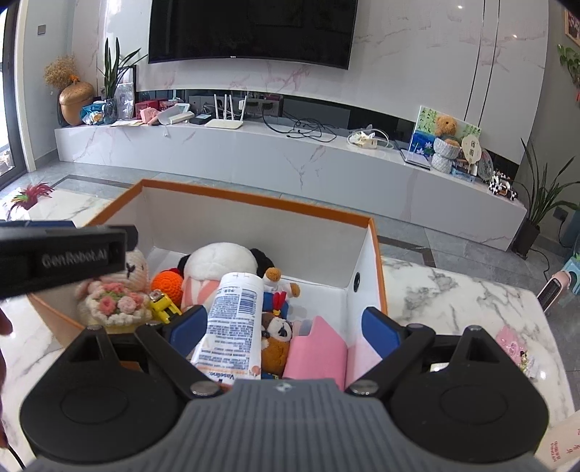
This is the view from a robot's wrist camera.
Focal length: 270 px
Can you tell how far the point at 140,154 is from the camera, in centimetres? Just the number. 146.7
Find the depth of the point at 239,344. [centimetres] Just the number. 19.4
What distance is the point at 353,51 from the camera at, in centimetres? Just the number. 110.0
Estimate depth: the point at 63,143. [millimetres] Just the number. 1549
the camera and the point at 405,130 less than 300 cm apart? Yes
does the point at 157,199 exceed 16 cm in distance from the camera Yes
